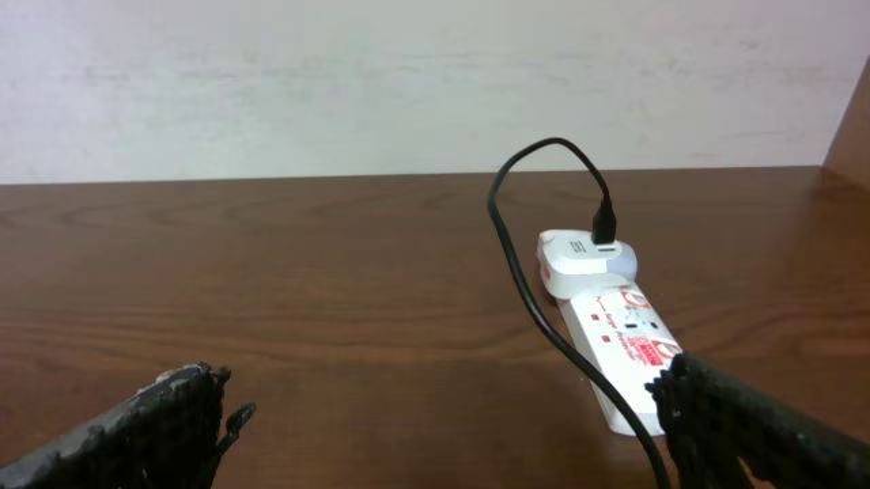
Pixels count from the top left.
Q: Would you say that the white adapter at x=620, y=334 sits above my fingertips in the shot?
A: yes
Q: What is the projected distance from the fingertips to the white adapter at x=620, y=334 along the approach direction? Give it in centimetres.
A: approximately 17.8 centimetres
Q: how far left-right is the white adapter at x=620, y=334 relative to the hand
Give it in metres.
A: right by 0.129 metres
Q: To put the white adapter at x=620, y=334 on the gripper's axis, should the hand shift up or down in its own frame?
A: down
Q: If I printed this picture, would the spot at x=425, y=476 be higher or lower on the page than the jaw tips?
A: lower
